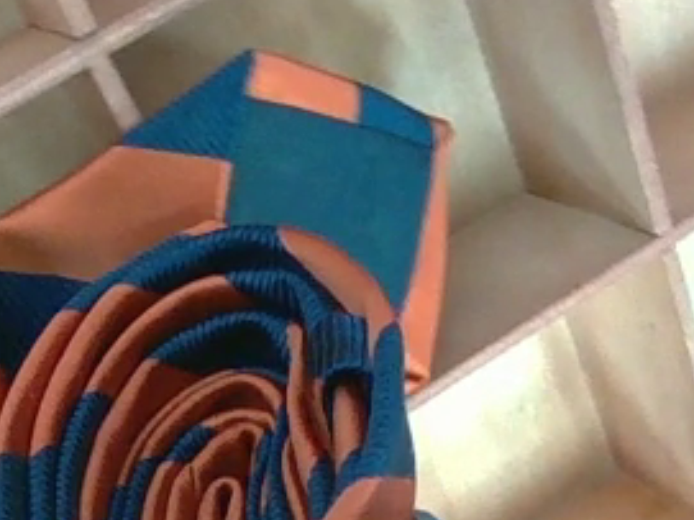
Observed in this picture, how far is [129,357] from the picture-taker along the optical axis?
5.62 inches

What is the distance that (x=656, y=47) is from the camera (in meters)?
0.269

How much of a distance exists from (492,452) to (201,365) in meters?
0.148

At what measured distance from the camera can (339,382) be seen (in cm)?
13.8

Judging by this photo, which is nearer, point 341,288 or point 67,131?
point 341,288

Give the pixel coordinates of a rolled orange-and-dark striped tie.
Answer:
[190, 472]

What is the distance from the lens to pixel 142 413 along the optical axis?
13.8 cm

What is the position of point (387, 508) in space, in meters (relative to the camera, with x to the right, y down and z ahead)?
(0.004, 0.028, 0.125)

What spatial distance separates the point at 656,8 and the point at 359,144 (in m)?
0.111

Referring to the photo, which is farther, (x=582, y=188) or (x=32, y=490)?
(x=582, y=188)

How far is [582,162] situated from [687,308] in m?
0.036

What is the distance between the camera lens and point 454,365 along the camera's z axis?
21.2 cm

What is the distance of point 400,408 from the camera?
0.433 feet

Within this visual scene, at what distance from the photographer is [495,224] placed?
252mm

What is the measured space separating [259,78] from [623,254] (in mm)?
84

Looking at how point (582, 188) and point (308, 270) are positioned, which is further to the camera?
point (582, 188)

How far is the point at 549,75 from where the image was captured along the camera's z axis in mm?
229

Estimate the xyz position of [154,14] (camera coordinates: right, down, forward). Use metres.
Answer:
(-0.029, -0.037, 0.170)
